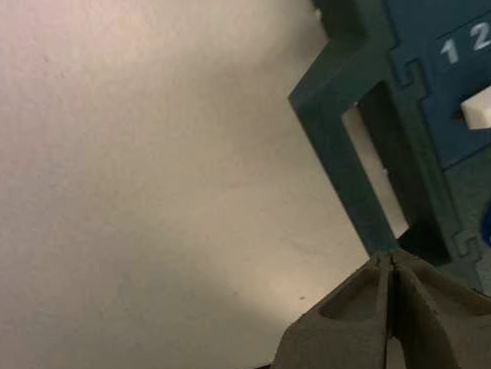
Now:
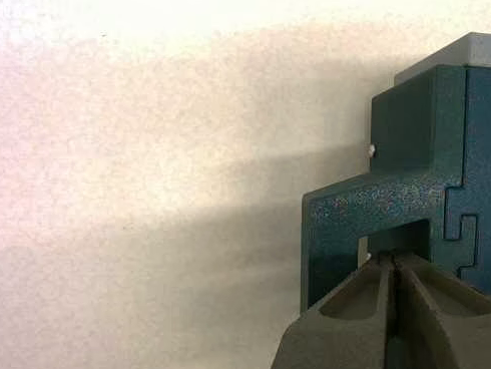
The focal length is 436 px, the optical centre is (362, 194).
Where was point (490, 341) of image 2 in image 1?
on the gripper
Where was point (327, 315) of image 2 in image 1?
on the gripper
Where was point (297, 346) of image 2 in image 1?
on the gripper
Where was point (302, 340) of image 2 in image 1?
on the gripper
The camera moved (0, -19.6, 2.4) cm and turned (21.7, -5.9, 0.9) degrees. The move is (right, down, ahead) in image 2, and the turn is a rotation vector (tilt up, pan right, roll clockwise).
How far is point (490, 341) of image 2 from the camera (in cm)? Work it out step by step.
Match in image 1: it moves with the camera, so can't triangulate
Depth ≈ 7.7 cm
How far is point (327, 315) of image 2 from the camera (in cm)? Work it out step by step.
Match in image 1: it moves with the camera, so can't triangulate
Depth ≈ 9.0 cm
